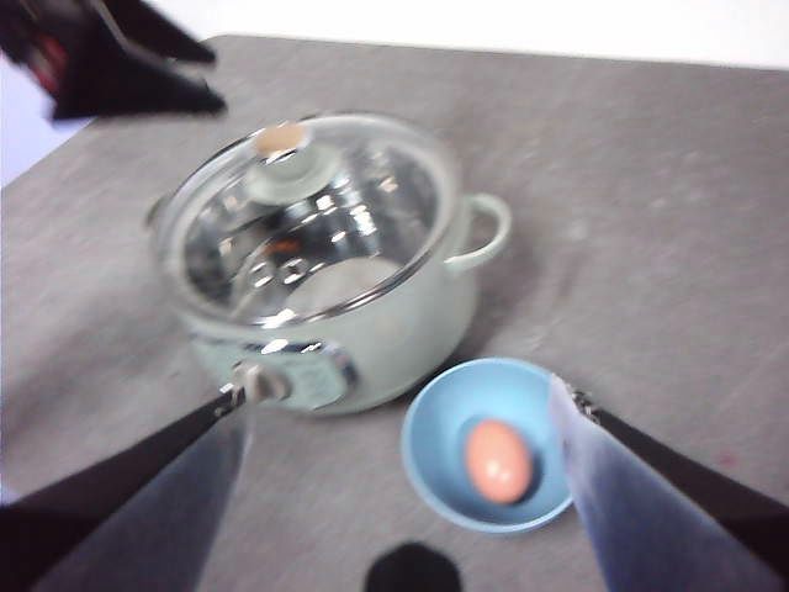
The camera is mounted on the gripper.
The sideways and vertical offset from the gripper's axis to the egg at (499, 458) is 0.064 m to the right and 0.162 m down.
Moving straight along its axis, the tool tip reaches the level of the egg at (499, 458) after 0.189 m.
